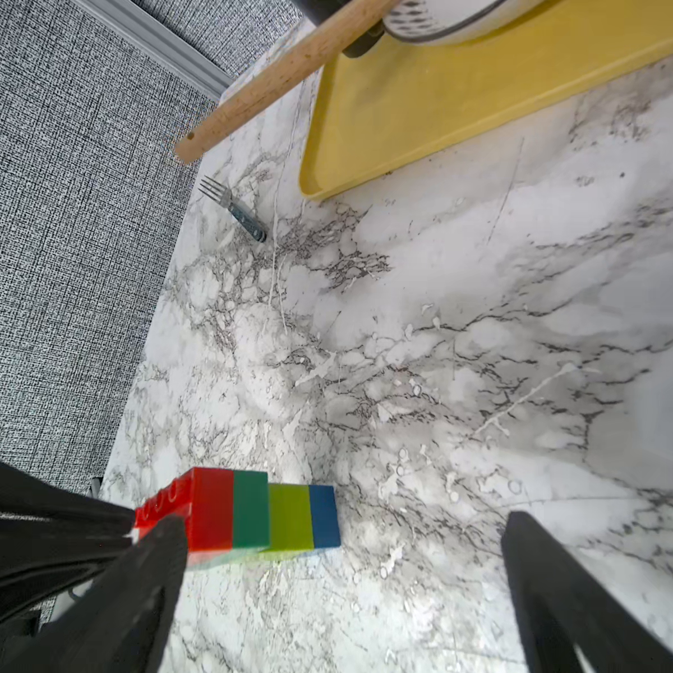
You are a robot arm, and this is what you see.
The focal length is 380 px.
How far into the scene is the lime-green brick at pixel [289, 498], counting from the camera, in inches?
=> Around 8.3 inches.
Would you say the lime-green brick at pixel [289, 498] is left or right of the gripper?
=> Left.
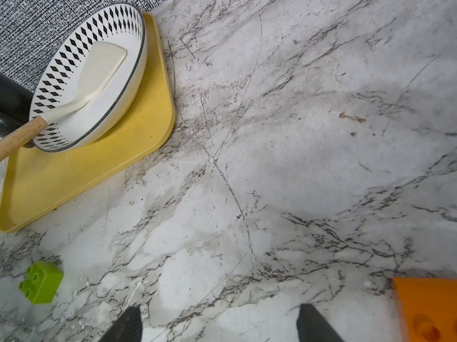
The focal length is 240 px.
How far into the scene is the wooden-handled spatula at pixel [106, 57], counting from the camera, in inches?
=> Around 13.6 inches.
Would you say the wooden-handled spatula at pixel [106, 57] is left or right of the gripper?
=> Left.
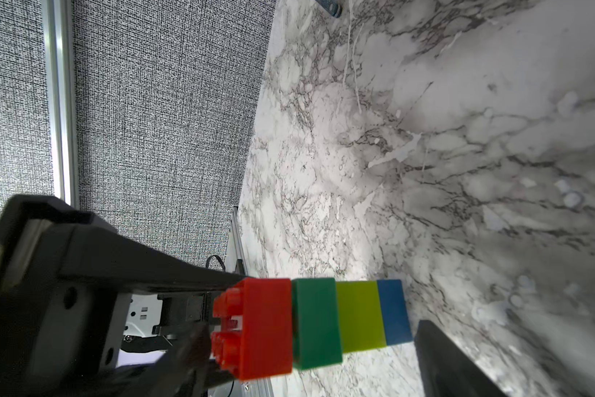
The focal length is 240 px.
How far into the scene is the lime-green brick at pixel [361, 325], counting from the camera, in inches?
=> Around 5.0 inches.
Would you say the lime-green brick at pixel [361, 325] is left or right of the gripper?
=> Right.
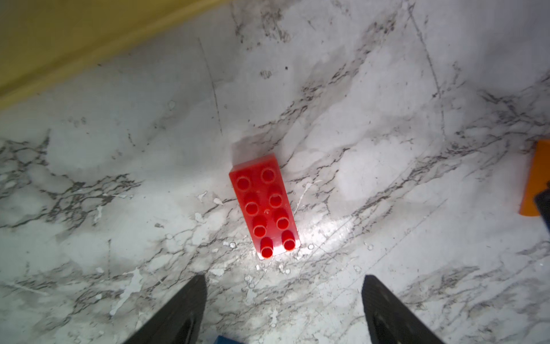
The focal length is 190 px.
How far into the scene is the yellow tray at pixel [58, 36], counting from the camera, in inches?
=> Around 4.0 inches.
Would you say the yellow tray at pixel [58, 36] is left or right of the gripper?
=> Left.
